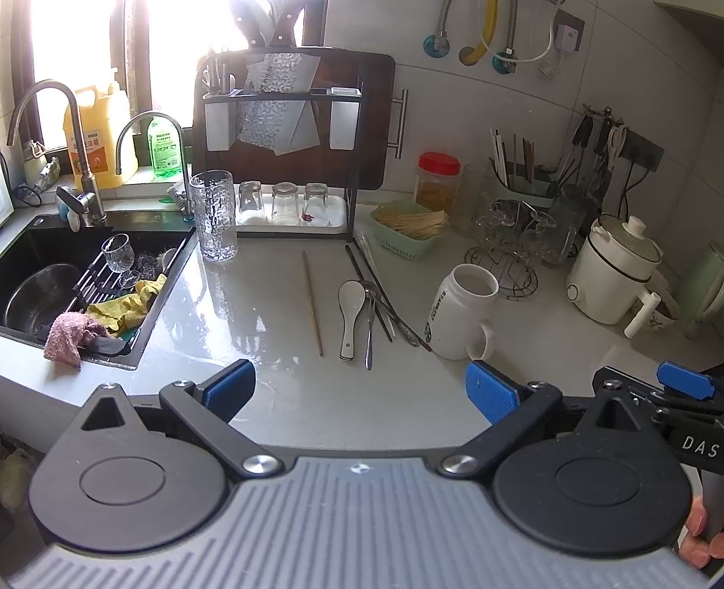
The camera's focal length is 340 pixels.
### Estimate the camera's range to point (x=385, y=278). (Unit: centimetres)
64.0 centimetres

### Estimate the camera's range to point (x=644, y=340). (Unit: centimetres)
57.7 centimetres

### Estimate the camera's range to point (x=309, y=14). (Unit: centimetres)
53.7 centimetres

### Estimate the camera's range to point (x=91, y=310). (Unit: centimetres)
57.0 centimetres

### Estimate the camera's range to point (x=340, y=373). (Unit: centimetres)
47.1 centimetres

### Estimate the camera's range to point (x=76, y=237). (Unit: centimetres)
67.8 centimetres

